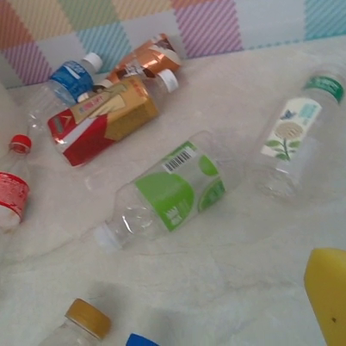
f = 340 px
Operator: How far is the green-labelled bottle at [173, 195] laterally from where the fingertips are? Answer in mm. Roughly is fine.
Robot: 38 millimetres to the right
Operator: How far to go forward till I'm level with the green-labelled bottle at [173, 195]? Answer in mm. Roughly is fine.
Robot: around 198 millimetres
